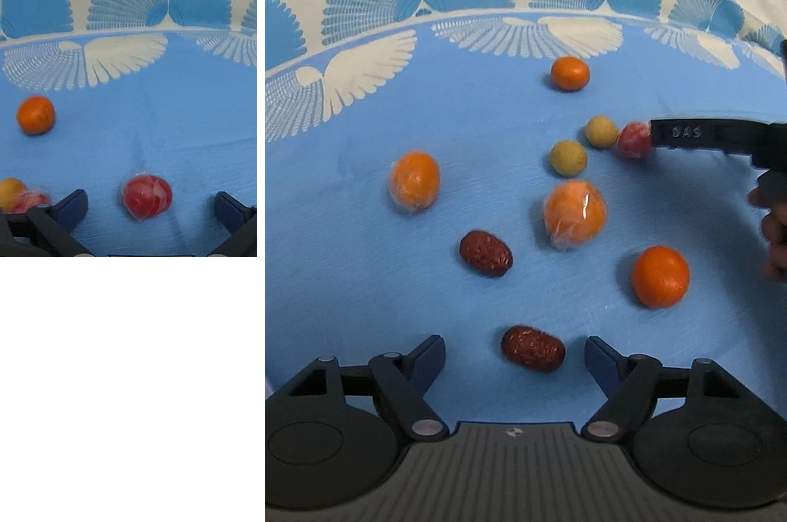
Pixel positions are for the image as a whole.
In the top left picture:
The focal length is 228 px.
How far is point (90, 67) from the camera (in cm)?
28.0
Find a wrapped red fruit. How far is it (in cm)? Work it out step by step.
Location: (147, 200)
Endpoints: (128, 211), (166, 181)
Span in pixels = √((166 − 128)² + (211 − 181)²) = 48 px
Actual span ≈ 3.1 cm
Distance = focal length × actual span / span in pixels = 228 × 3.1 / 48 = 14.7 cm
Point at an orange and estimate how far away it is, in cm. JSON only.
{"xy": [35, 115], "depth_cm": 18.3}
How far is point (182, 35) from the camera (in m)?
0.36
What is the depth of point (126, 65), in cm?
28.0
